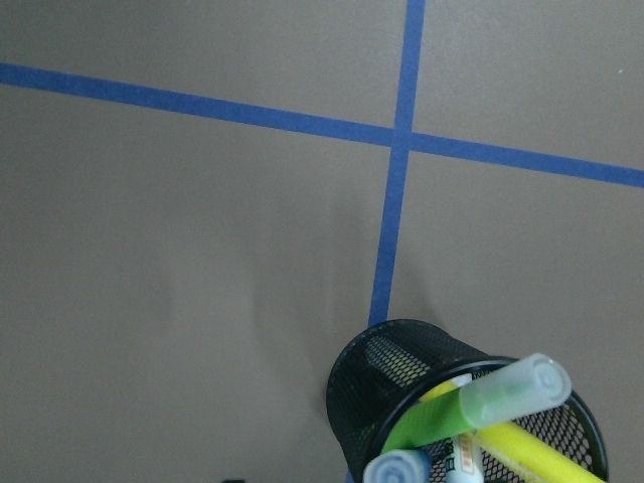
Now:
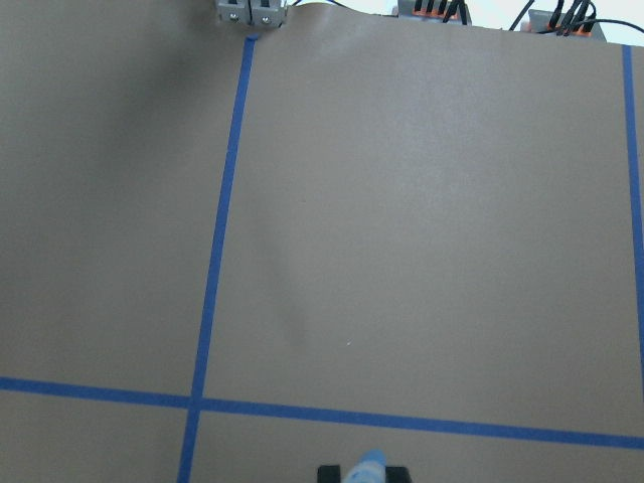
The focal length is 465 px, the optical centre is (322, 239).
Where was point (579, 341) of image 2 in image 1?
out of view
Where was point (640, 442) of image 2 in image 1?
out of view
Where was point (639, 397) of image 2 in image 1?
out of view
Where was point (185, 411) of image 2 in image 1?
[388, 147]
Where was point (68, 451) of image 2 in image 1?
[207, 201]
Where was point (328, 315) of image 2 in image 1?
[594, 26]
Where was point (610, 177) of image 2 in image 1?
out of view
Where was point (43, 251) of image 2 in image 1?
out of view
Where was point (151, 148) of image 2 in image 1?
out of view
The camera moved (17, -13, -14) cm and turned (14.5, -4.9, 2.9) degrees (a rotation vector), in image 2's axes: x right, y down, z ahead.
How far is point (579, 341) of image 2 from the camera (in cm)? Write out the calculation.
Match in image 1: out of view, so can't triangulate
Depth by eye ~ 42.0 cm
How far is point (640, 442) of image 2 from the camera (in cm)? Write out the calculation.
Match in image 1: out of view, so can't triangulate
Depth by eye ~ 40.0 cm
